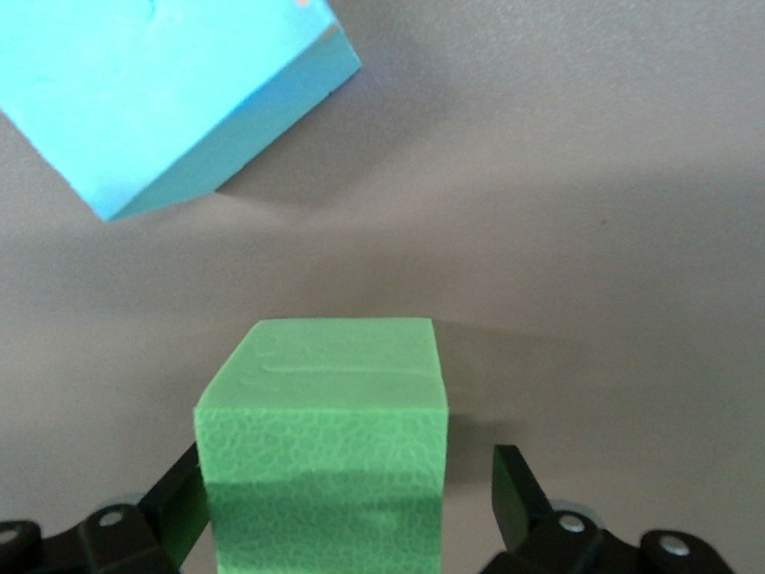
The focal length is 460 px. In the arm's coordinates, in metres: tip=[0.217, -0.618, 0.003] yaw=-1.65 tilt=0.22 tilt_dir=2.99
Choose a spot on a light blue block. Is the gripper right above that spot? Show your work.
Light blue block: at (147, 98)
Where the gripper would land: (359, 446)
Error right in the image ≈ -0.030 m
Error up in the image ≈ 0.118 m
Image right, in the arm's axes = (cos(yaw), sin(yaw)) = (cos(-1.65), sin(-1.65)) = (-0.079, -0.997)
Image up, in the arm's axes = (-sin(yaw), cos(yaw)) = (0.997, -0.079)
Move = error right × image right + error up × image up = -0.030 × (-0.079, -0.997) + 0.118 × (0.997, -0.079) = (0.120, 0.021) m
Target = tip + move = (0.217, -0.618) + (0.120, 0.021) = (0.337, -0.597) m
Length of the move = √(0.120² + 0.021²) = 0.122 m
Lined up (within 0.02 m)? 0.122 ≥ 0.02, so no
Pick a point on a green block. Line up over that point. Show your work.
Green block: at (319, 421)
Where the gripper would land: (359, 446)
Error right in the image ≈ -0.003 m
Error up in the image ≈ 0.050 m
Image right, in the arm's axes = (cos(yaw), sin(yaw)) = (cos(-1.65), sin(-1.65)) = (-0.079, -0.997)
Image up, in the arm's axes = (-sin(yaw), cos(yaw)) = (0.997, -0.079)
Move = error right × image right + error up × image up = -0.003 × (-0.079, -0.997) + 0.050 × (0.997, -0.079) = (0.050, -0.001) m
Target = tip + move = (0.217, -0.618) + (0.050, -0.001) = (0.267, -0.619) m
Length of the move = √(0.050² + (-0.001)²) = 0.050 m
Lined up before moving (within 0.02 m)? 0.050 ≥ 0.02, so no
